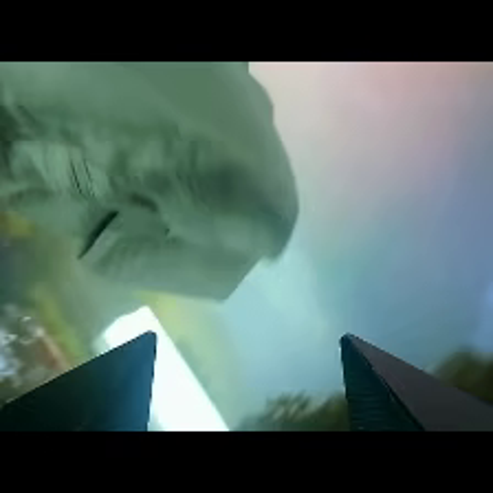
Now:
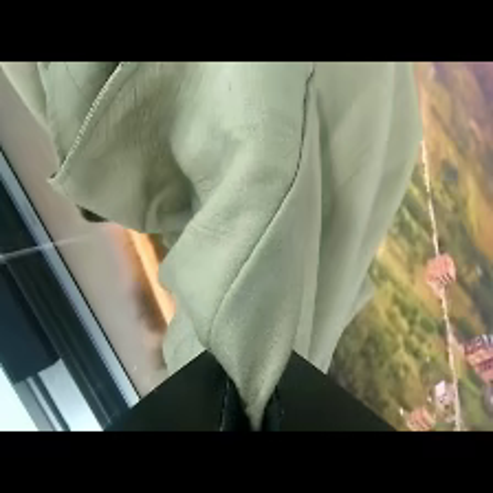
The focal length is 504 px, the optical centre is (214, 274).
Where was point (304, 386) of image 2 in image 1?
on the gripper
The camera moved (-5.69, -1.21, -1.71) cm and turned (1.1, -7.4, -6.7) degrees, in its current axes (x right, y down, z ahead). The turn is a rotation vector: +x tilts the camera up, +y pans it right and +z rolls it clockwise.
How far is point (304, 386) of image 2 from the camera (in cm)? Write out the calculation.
In image 1: it moves with the camera, so can't triangulate
Depth by eye ≈ 12.2 cm
